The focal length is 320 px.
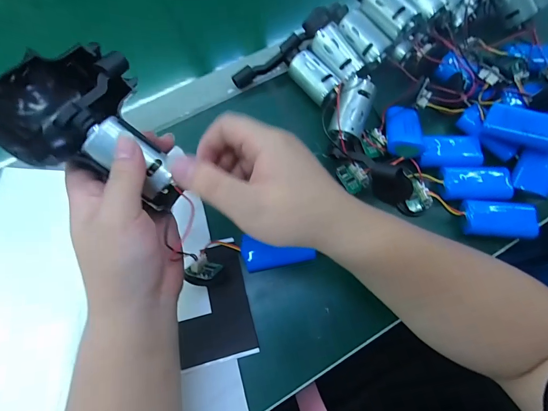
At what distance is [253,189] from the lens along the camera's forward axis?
7.83 inches

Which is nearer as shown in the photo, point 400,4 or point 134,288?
point 134,288

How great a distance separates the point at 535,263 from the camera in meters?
0.691

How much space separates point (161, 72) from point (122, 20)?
15.5cm

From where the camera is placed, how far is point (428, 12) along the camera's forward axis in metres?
0.332

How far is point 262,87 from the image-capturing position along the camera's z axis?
37.6 centimetres

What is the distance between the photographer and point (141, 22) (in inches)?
33.17

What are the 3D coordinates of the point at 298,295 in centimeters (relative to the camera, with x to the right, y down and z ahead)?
(2.4, 8.6, 30.6)

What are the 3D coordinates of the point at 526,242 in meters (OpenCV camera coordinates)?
(0.552, 0.082, 0.696)

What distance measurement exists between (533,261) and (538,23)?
515 millimetres

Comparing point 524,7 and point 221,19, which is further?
point 221,19

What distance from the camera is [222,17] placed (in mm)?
899

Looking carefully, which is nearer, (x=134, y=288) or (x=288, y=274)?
(x=134, y=288)

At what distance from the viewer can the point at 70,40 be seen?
74.8 cm

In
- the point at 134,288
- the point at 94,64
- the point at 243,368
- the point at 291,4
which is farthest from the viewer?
the point at 291,4

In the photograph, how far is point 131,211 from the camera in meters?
0.195

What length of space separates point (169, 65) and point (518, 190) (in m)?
0.915

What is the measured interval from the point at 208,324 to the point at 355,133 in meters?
0.233

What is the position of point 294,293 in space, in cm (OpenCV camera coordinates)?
(2.0, 8.5, 30.6)

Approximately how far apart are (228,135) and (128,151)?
67 mm

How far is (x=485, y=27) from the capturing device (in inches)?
16.37

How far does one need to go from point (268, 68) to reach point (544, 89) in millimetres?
287

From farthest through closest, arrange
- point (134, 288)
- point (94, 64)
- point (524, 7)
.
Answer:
point (524, 7) > point (94, 64) > point (134, 288)
